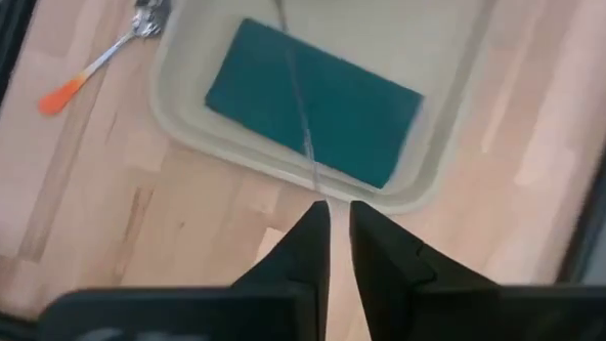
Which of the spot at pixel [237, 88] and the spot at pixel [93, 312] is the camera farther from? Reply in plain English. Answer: It's the spot at pixel [237, 88].
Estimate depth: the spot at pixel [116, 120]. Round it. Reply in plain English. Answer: Close to 38 cm.
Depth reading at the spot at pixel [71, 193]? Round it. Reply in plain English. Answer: About 39 cm from the camera.
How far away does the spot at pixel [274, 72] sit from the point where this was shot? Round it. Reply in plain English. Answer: It's 39 cm away.
